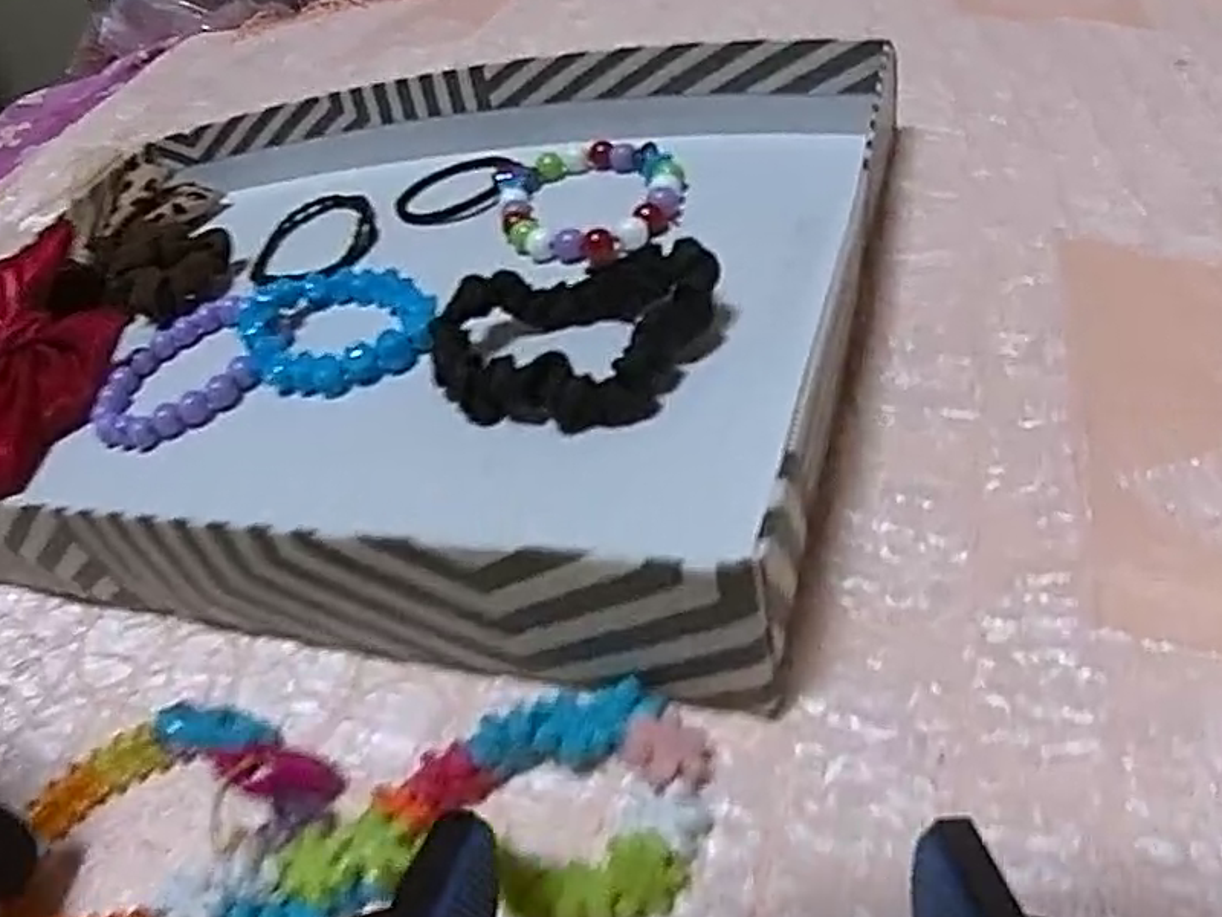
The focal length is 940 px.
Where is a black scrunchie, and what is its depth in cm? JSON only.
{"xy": [657, 291], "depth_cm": 22.5}
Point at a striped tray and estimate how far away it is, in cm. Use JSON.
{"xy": [547, 615], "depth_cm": 14.2}
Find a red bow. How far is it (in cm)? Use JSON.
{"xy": [46, 359], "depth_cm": 24.9}
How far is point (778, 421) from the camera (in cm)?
19.6
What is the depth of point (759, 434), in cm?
19.5
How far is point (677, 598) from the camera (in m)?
0.13
